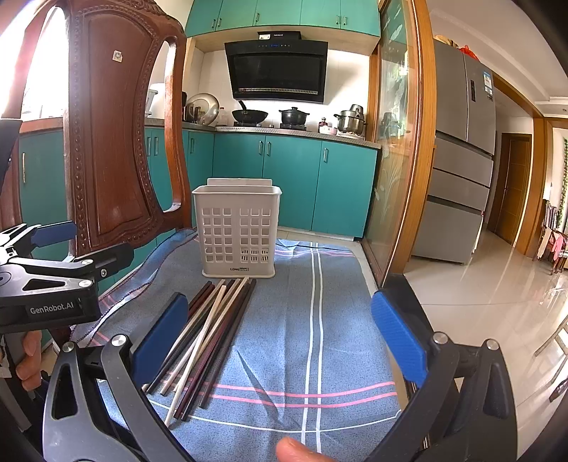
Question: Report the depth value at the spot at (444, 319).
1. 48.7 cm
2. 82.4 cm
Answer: 2.

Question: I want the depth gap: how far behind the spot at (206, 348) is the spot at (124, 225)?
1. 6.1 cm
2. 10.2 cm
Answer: 1.

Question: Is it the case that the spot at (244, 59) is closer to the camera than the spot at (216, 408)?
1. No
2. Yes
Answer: 1.

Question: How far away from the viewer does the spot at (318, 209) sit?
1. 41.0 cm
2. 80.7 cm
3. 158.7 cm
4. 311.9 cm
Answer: 3.

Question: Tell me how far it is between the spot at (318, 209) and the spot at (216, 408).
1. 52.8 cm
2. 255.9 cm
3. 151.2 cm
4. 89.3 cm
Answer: 3.

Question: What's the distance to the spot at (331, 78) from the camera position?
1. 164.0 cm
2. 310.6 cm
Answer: 1.

